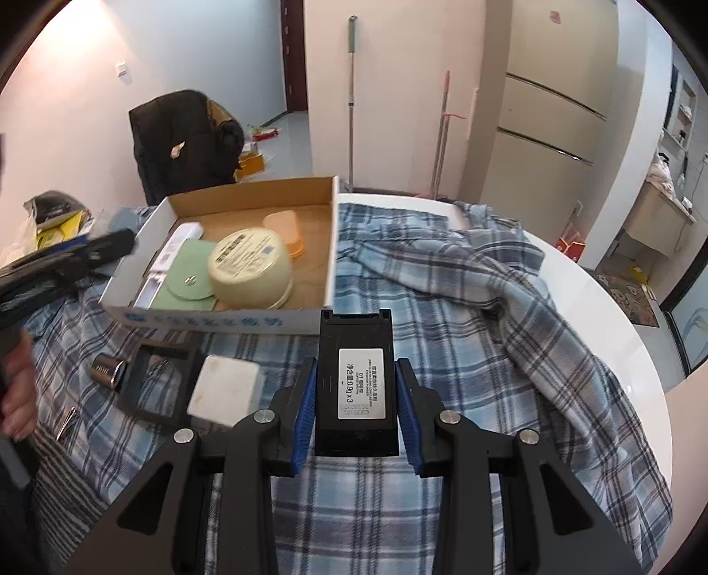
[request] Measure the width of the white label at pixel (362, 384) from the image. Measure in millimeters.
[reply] 19 millimeters
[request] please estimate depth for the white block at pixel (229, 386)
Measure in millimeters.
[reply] 164 millimeters
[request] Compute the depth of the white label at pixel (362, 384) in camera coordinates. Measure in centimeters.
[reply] 10.7 centimeters
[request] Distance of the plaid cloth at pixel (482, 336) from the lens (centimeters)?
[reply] 21.0 centimeters
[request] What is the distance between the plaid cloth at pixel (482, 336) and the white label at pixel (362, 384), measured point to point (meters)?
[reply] 0.148 meters
